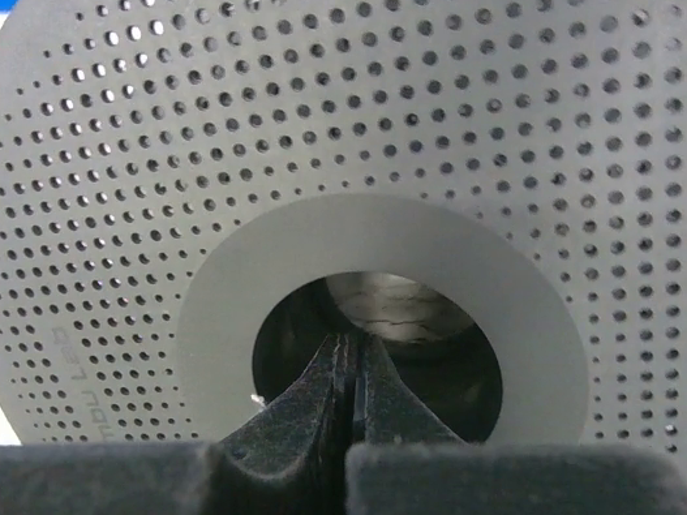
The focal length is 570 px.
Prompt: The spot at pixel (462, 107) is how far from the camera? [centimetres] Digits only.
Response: 11.2

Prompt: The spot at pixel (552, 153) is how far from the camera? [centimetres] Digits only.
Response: 11.0

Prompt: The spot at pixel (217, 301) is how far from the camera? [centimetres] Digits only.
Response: 13.5

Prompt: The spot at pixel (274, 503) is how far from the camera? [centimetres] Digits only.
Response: 4.6

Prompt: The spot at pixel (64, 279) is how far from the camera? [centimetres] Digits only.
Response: 14.1

